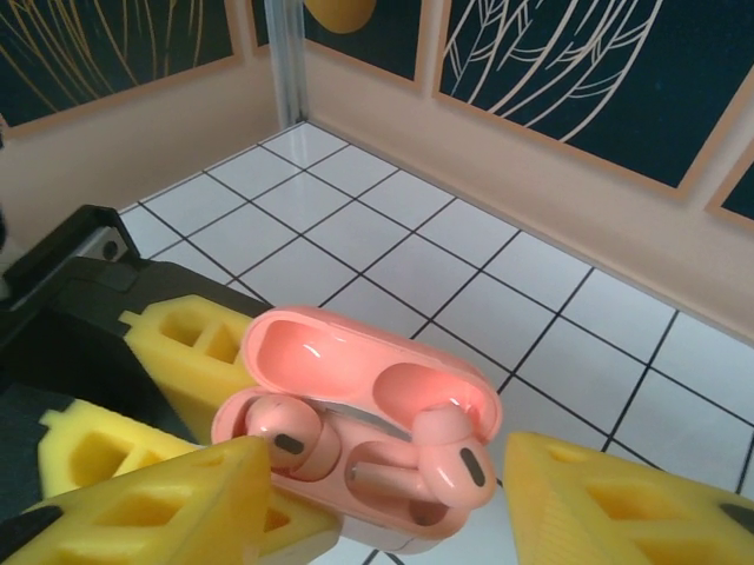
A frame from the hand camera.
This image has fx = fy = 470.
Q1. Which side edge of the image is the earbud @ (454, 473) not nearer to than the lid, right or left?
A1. left

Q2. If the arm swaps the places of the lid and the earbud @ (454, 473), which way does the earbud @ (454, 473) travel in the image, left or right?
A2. left

